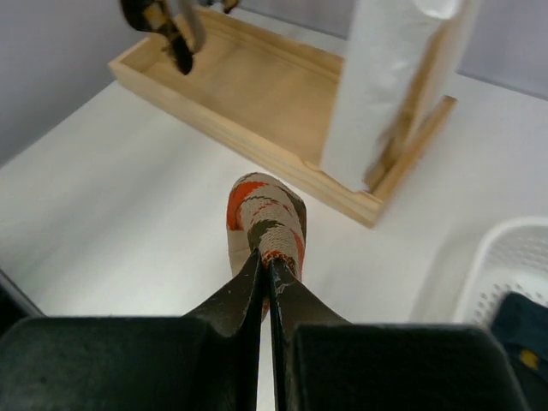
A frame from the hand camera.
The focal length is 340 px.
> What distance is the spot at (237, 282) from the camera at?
10.6 cm
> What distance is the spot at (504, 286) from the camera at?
39.2 cm
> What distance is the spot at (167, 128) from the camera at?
60.1 cm
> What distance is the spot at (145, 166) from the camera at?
55.8 cm
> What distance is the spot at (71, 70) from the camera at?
67.8 cm
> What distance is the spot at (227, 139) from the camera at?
54.2 cm
